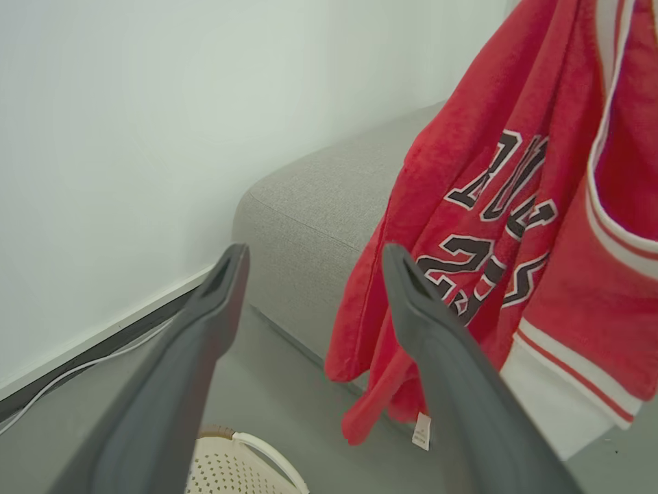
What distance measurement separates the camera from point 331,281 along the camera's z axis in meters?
0.434

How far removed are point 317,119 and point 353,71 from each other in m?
0.161

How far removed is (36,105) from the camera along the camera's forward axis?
384mm

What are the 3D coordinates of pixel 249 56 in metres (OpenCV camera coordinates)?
(-0.146, -0.350, 0.592)

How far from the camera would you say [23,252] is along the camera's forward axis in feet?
1.434

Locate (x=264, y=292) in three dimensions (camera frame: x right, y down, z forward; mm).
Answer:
(-106, 76, 548)

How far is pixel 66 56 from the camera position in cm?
38.7

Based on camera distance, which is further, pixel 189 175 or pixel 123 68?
pixel 189 175

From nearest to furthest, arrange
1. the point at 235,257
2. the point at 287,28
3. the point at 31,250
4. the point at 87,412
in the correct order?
the point at 235,257, the point at 31,250, the point at 87,412, the point at 287,28

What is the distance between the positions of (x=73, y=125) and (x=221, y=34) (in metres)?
0.278

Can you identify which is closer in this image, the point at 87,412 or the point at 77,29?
the point at 77,29

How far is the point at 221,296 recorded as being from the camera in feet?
0.296

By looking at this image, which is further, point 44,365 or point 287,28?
point 287,28

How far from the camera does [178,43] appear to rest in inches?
19.28

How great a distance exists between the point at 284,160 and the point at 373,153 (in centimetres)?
27.3

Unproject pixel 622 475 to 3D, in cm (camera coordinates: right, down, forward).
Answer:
(42.2, 32.9, 48.7)

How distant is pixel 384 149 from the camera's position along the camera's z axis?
1.956ft

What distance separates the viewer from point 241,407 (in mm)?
542

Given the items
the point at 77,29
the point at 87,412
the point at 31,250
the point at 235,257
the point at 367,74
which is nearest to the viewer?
the point at 235,257

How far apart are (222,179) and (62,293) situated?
0.345 meters

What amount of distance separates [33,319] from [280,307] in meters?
0.391

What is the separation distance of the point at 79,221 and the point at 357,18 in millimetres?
716

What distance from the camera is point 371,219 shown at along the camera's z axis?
17.20 inches
